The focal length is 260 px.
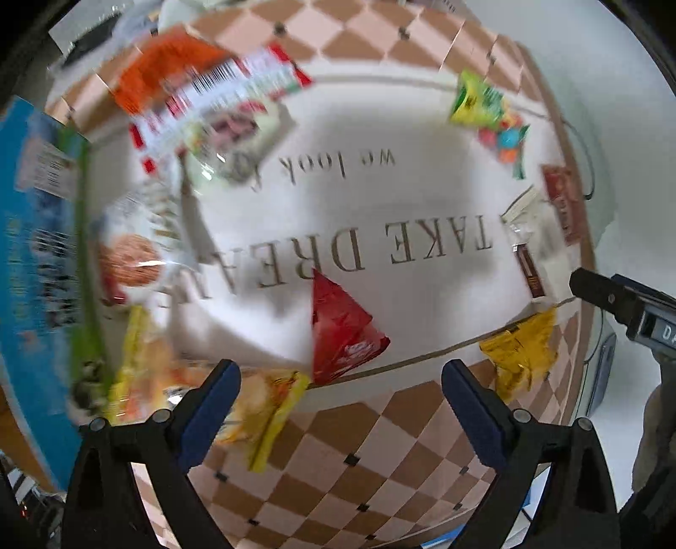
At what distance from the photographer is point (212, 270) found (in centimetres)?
14.6

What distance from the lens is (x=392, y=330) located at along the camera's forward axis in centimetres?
17.1

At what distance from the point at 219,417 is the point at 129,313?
120mm

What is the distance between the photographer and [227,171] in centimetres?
13.5

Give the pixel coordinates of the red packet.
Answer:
(342, 334)

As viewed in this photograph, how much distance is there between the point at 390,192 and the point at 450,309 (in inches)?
3.69

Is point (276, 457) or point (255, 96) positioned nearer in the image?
point (255, 96)

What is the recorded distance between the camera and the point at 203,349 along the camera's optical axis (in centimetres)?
14.9

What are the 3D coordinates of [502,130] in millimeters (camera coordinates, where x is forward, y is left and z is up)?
(152, -132, 128)

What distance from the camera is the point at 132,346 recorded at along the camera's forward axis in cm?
10.9

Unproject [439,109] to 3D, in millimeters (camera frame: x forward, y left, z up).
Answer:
(162, -80, 144)

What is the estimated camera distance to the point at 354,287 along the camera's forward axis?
0.164 meters

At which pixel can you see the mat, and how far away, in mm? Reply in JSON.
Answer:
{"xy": [380, 202], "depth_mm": 161}

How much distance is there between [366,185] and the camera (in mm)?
158

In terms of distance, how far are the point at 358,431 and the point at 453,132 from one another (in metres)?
0.245

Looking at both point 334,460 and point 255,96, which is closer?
point 255,96

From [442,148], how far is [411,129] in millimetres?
28

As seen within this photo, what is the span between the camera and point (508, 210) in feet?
0.596

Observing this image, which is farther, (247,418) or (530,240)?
(530,240)
